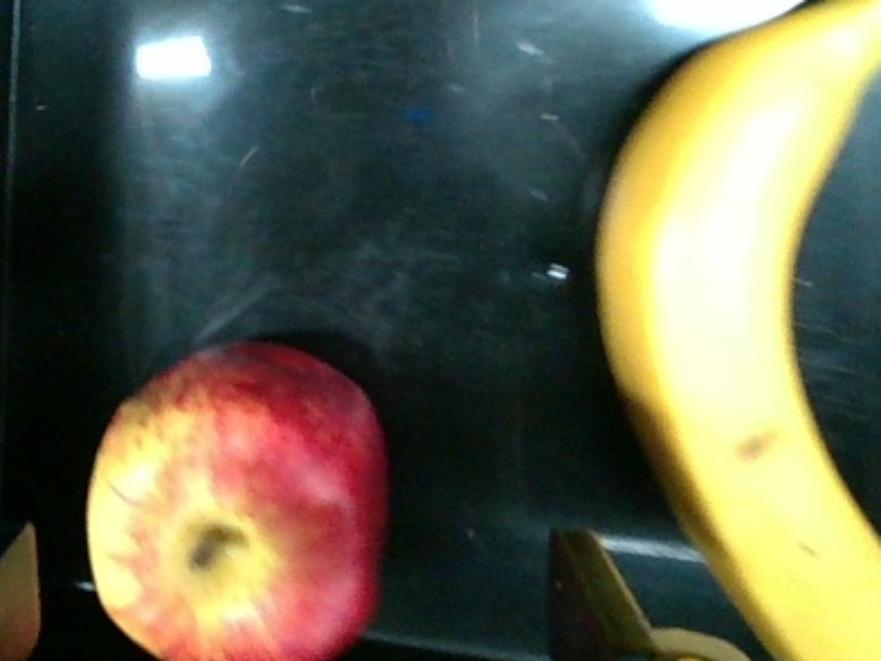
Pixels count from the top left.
- Going to the banana after the apple, would the gripper head right or left?
= right
- To slide the apple horizontally in the image until it touches the banana, which way does the apple move, right or left?
= right
- If a scanner read this picture from top to bottom, which of the apple or the banana would get scanned first?
= the banana
